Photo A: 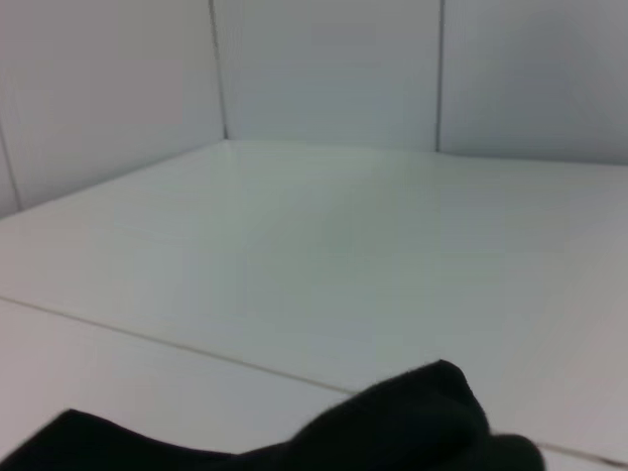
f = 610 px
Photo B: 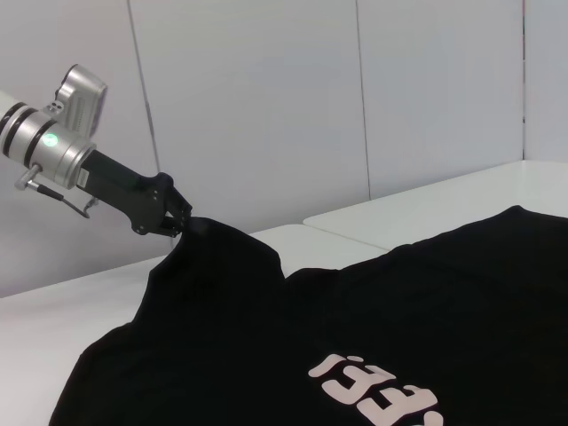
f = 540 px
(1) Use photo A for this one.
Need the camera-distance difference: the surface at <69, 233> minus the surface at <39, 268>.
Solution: Depth difference is 9.4 centimeters.
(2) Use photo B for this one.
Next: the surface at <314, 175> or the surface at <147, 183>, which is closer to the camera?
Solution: That would be the surface at <147, 183>.
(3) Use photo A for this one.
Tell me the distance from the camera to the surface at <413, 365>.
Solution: Its depth is about 40.5 centimeters.
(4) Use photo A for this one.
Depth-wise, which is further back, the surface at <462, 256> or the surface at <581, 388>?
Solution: The surface at <462, 256> is more distant.
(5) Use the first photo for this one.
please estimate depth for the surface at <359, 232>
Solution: Looks like 64.7 centimeters.
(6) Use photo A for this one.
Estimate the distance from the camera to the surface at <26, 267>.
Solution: Around 62.1 centimeters.
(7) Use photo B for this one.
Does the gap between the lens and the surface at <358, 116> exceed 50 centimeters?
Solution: Yes
